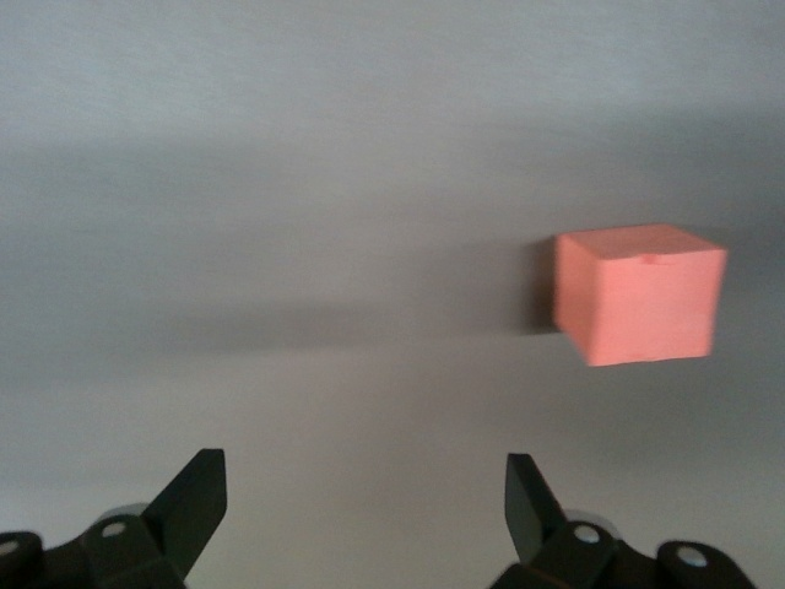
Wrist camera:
What distance separates the orange block at column 635, row 287 from the camera, in m? 0.232m
sideways move needed to align with the orange block at column 635, row 287, in m? Right by 0.128m
In the wrist camera image, does the gripper need to move up or down to point straight at the orange block at column 635, row 287? Up
